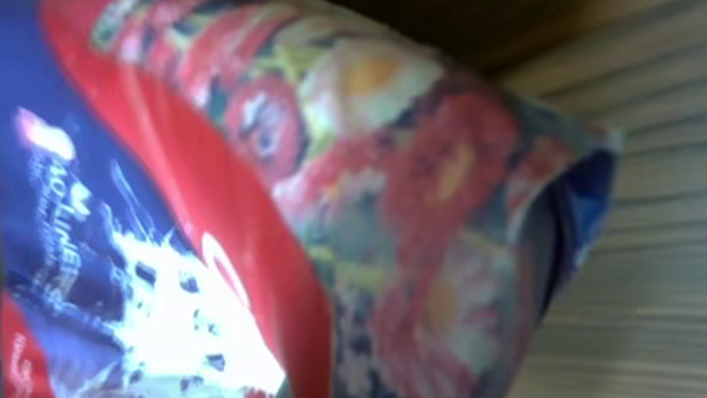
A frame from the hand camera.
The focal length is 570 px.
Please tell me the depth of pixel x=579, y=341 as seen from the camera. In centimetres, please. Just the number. 14.6
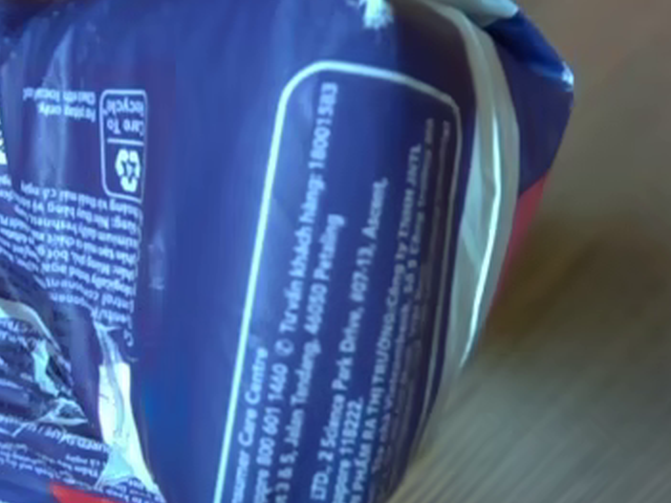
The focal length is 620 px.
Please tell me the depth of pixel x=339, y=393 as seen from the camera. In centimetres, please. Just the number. 6.1
